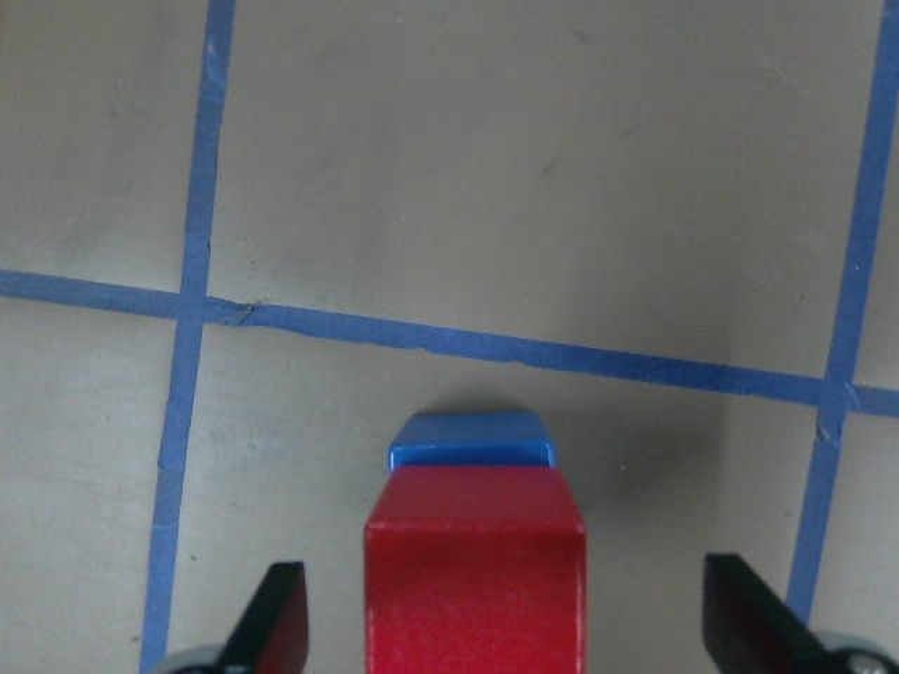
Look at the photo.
The gripper-frame move from the fingertips to the blue block near <472, 437> is 0.006 meters to the left, 0.022 meters up and 0.045 meters forward.
The horizontal offset in the image from the tool tip to the red block near <475, 584> is 0.007 meters to the left.
